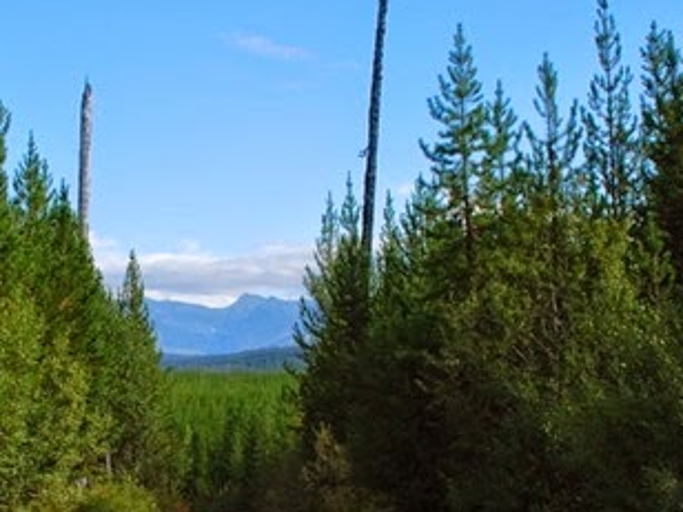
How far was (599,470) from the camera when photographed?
1040cm

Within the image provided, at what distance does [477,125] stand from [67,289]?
12.4m

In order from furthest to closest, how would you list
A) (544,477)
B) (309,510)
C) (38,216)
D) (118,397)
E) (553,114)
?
(309,510)
(118,397)
(38,216)
(553,114)
(544,477)

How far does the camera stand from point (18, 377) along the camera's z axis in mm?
14934

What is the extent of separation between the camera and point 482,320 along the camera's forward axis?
51.8ft

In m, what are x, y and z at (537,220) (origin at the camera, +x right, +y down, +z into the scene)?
(2.81, -0.49, 15.71)

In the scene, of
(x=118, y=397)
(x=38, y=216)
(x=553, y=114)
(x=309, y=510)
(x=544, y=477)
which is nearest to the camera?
(x=544, y=477)

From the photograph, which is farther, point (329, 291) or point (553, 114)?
point (329, 291)

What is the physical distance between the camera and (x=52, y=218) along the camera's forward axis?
2825cm

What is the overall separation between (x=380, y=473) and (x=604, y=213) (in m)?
6.73

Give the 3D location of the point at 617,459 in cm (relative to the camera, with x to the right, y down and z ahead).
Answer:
(260, 195, 1023)

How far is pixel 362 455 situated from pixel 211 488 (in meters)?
54.5

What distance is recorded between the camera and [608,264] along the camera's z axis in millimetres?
13344

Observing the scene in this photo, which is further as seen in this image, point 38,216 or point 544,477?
point 38,216

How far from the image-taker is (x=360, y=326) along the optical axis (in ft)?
104

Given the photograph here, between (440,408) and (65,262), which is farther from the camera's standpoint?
(65,262)

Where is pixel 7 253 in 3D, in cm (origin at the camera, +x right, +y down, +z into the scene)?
(-659, -6, 2020)

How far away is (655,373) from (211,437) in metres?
68.2

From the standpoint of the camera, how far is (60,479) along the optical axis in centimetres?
1523

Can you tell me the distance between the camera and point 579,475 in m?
12.3

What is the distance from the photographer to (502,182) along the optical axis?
18389 millimetres

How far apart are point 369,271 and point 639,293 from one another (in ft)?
59.8

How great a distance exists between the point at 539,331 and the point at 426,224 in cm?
625
